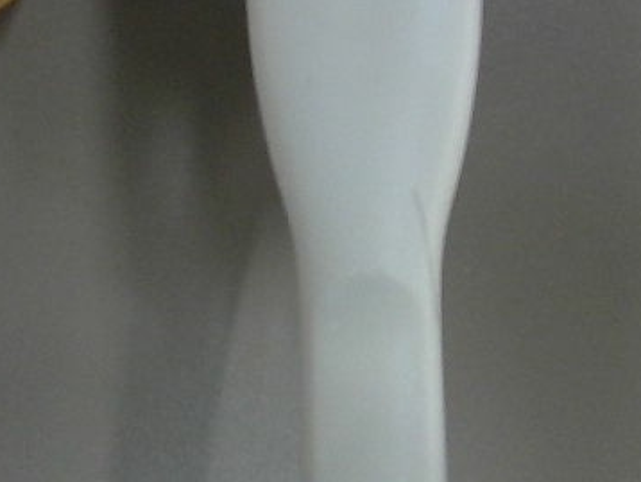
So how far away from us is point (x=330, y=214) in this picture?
~12.4 centimetres.

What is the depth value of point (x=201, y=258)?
~21.0 centimetres.

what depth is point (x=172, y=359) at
~21.7 centimetres.

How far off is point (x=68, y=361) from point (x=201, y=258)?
~4.3 centimetres.

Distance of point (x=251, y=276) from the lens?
~21.4 centimetres.

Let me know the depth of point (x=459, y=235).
~21.9 centimetres.

